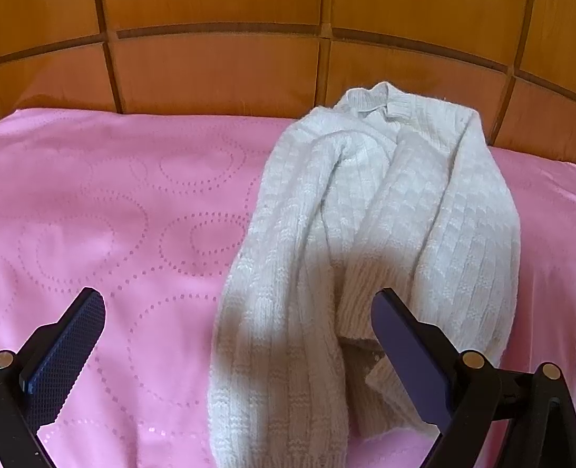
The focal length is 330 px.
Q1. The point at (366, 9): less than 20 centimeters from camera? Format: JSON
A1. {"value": false}

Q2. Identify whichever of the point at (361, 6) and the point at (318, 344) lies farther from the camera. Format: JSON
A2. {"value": "point at (361, 6)"}

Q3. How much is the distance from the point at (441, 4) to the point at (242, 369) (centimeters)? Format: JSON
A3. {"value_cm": 56.7}

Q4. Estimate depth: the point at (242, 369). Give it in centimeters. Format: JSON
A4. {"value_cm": 21.9}

